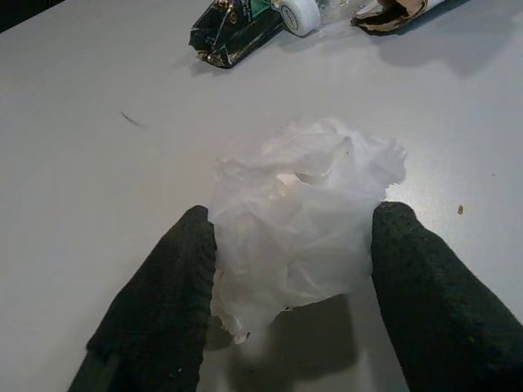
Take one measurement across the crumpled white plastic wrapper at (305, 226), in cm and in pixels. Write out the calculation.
Physical size ≈ 4.7 cm
Edges: (265, 142), (338, 294)
Apparent size = sqrt((338 - 265)^2 + (294 - 142)^2) = 169 px
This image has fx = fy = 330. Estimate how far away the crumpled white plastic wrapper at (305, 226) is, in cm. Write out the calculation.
Distance from the camera = focal length * physical size / apparent size = 330 * 4.7 / 169 = 9.2 cm
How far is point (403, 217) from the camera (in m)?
0.081
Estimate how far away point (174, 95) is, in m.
0.235
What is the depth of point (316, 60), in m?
0.216
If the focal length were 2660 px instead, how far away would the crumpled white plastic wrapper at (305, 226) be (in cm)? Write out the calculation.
Distance from the camera = focal length * physical size / apparent size = 2660 * 4.7 / 169 = 74.0 cm
